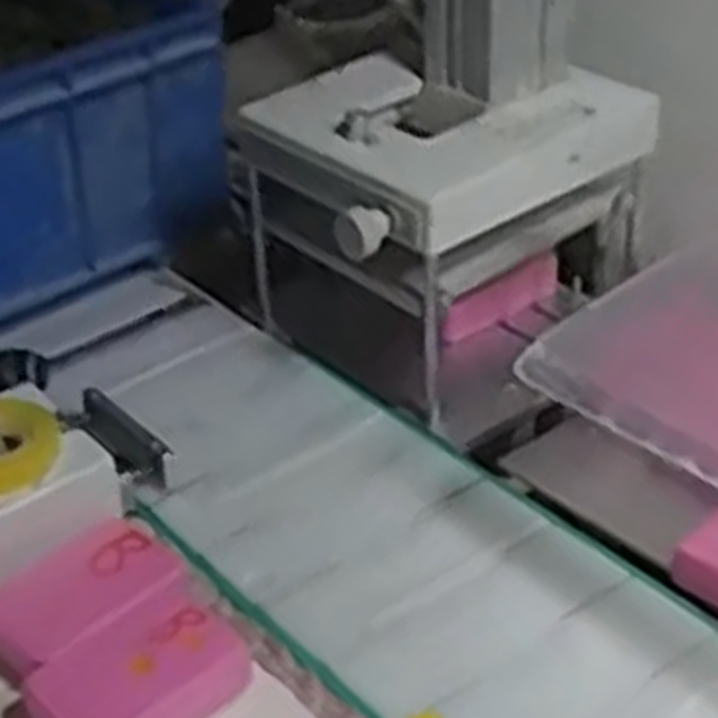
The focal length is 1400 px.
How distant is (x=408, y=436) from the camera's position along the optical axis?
0.595m

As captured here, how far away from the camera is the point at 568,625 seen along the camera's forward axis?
50.1 cm

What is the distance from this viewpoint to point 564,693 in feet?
1.559

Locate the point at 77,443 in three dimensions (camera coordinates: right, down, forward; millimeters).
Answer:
(-111, 33, 544)

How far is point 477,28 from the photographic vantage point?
607 millimetres

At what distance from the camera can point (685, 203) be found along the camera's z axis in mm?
650

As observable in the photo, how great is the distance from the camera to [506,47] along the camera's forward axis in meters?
0.619

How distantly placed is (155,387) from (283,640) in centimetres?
18.3

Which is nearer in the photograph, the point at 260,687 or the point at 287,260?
the point at 260,687

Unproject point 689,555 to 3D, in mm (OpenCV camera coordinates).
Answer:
(117, 71, 519)

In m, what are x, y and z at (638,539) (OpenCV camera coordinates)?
(0.114, 0.075, 0.595)

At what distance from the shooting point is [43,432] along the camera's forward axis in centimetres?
54.2

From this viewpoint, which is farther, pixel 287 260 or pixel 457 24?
pixel 287 260

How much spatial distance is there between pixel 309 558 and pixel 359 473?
0.173 feet

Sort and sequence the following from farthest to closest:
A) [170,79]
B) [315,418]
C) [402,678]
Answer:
[170,79]
[315,418]
[402,678]

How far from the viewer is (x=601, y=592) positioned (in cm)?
51.5

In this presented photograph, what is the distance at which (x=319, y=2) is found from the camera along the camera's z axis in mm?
708

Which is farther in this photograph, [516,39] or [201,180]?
[201,180]

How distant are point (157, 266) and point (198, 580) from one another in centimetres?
27.3

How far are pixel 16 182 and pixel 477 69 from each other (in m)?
0.228

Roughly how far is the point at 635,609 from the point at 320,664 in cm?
11.2

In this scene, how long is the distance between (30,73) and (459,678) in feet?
1.171

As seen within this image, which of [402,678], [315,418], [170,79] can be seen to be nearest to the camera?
[402,678]
